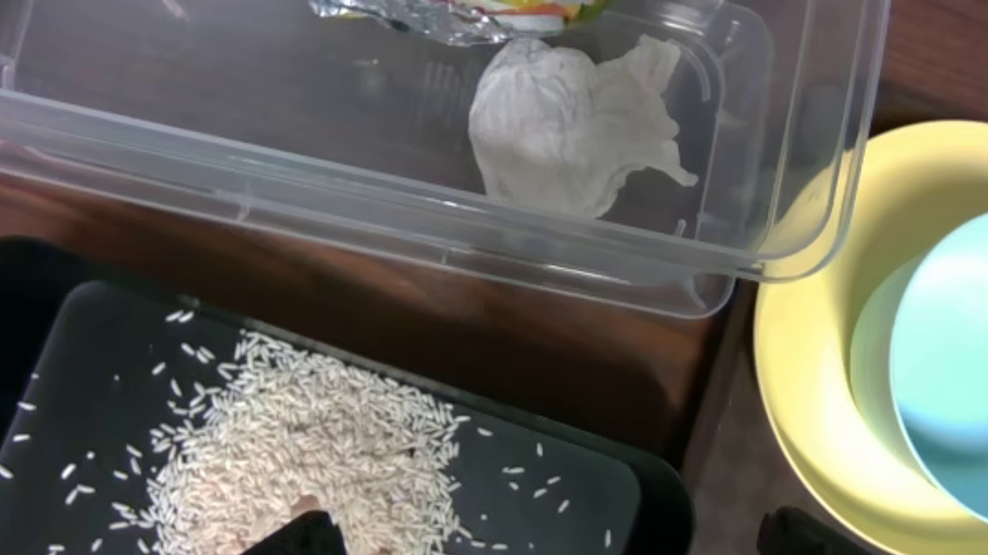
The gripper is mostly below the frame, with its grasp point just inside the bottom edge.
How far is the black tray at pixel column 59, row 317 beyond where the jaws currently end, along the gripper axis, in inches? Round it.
About 6 in.
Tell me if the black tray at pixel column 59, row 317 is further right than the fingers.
no
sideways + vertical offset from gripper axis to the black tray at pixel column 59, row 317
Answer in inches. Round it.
8 in left, then 1 in down.
